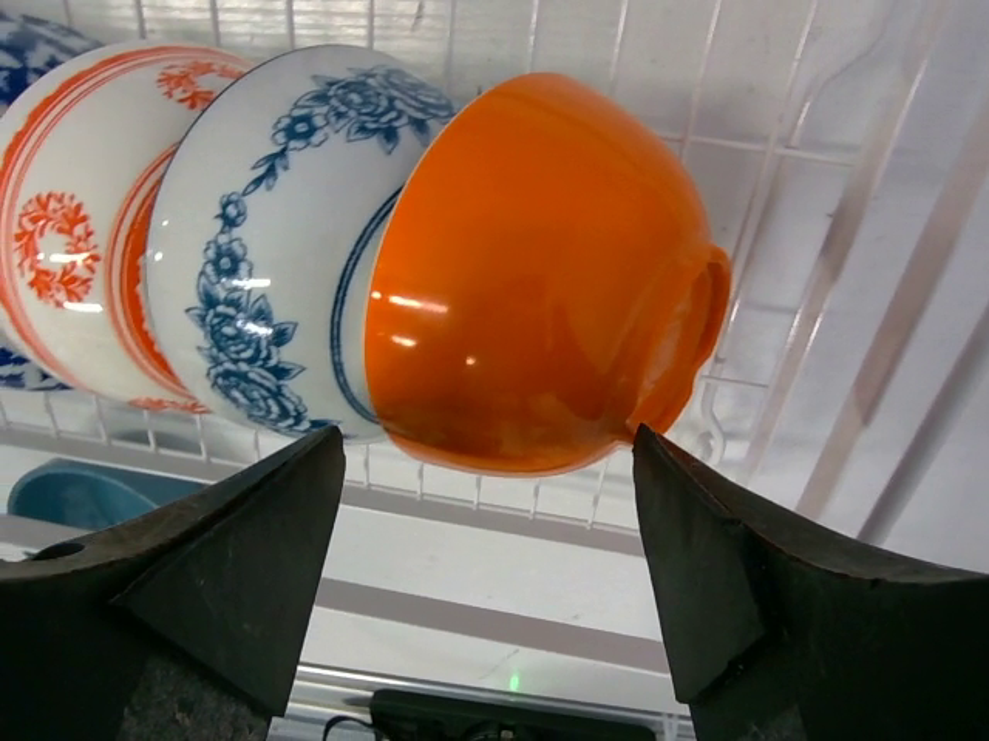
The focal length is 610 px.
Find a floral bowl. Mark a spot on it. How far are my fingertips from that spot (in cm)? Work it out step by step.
Where the fingertips would meet: pixel (484, 442), depth ≈ 14.9 cm
Floral bowl: pixel (263, 247), depth ≈ 13.2 cm
Ahead = object depth - fingertip depth = 13.2 - 14.9 = -1.7 cm
Right of the fingertips ≈ -4.8 cm
Down from the fingertips ≈ -4.5 cm
Total distance = √(ahead² + right² + down²) = √((-1.7)² + (-4.8)² + (-4.5)²) = 6.8 cm
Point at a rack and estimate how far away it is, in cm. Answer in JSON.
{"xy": [866, 233], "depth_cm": 23.9}
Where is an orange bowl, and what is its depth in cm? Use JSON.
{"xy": [524, 277], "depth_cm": 12.9}
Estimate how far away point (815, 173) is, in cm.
23.1
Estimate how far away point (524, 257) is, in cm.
12.8
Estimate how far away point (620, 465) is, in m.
0.309
